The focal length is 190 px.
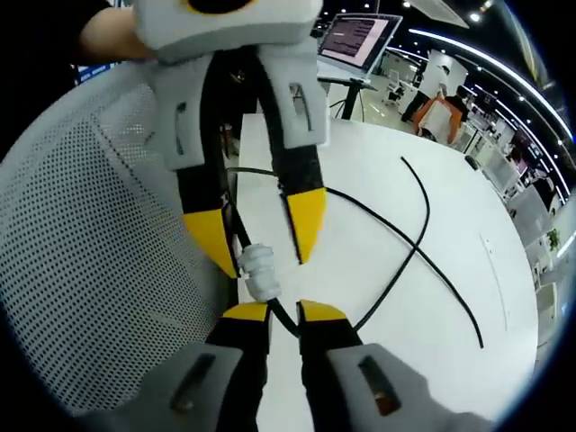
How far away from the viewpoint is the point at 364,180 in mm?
343

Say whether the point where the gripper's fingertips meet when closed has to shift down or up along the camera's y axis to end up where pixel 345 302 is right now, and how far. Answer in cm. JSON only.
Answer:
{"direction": "down", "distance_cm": 3.9}

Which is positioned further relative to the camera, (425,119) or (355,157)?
(425,119)

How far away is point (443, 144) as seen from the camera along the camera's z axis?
6.571 feet

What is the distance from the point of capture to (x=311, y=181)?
9.1 cm

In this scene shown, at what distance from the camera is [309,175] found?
9.0 centimetres

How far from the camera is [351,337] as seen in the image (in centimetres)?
6.7

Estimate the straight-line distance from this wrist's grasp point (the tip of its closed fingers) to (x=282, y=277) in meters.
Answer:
0.09

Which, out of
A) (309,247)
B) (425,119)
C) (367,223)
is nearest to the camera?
(309,247)

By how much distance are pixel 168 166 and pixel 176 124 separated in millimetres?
21

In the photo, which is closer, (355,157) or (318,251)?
(318,251)

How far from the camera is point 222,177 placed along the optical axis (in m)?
0.09

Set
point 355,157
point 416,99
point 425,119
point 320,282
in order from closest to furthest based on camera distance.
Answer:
point 320,282 → point 355,157 → point 425,119 → point 416,99

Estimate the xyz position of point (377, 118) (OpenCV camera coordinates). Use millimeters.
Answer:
(1718, -1941, 3051)

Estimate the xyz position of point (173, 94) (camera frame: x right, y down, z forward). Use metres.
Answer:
(-0.056, -0.060, 0.065)

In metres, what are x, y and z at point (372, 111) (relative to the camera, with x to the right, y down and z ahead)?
(1.752, -2.260, 3.290)

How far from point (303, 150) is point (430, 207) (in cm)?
38.8

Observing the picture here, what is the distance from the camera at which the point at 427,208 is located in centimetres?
32.4

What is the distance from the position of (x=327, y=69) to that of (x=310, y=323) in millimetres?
568

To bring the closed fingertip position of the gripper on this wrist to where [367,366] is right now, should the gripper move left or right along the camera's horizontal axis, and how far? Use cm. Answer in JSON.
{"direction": "right", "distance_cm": 2.3}

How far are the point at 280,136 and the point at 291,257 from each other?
0.17m

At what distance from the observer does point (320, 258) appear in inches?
9.30

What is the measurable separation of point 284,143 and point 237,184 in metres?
0.23

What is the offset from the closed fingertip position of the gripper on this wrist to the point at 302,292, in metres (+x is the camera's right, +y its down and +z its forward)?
(0.012, 0.024, 0.082)

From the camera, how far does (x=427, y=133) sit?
2.19 metres

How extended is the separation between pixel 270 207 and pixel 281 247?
0.219 feet

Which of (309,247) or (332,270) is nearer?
(309,247)
